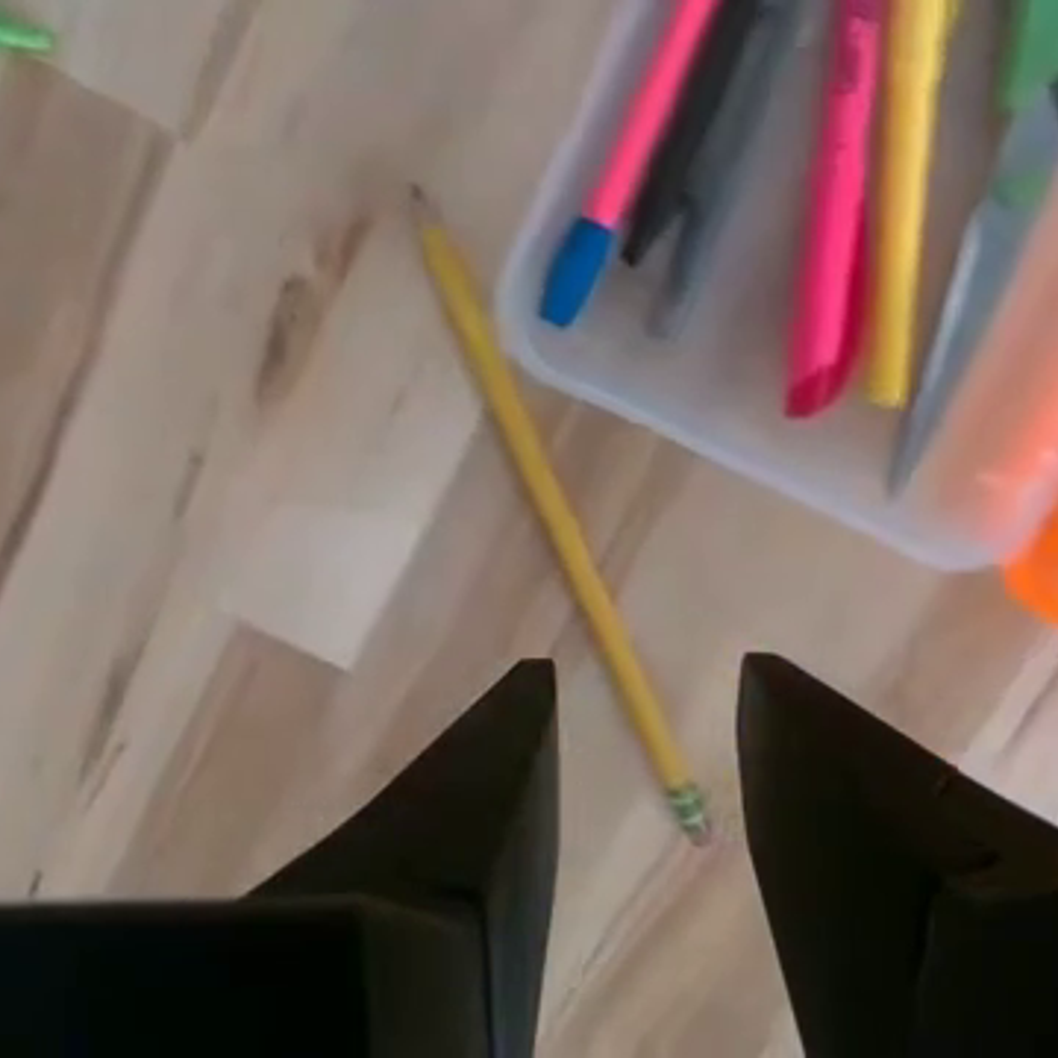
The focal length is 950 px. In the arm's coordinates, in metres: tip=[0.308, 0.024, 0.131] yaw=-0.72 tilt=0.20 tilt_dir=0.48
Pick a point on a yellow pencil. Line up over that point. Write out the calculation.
Yellow pencil: pixel (562, 527)
Where the gripper would land: (559, 512)
Offset right in the image ~ 0.001 m
Offset up in the image ~ -0.004 m
Image right, in the arm's axes = (cos(yaw), sin(yaw)) = (cos(-0.72), sin(-0.72)) = (0.752, -0.659)
Image up, in the arm's axes = (-sin(yaw), cos(yaw)) = (0.659, 0.752)
Move = offset right * image right + offset up * image up = 0.001 * (0.752, -0.659) + (-0.004) * (0.659, 0.752) = (-0.002, -0.004) m
New position = tip + move = (0.308, 0.024) + (-0.002, -0.004) = (0.306, 0.020) m
Length of the move = sqrt((-0.002)**2 + (-0.004)**2) = 0.004 m
Lined up already (within 0.02 m)? 0.004 < 0.02, so yes
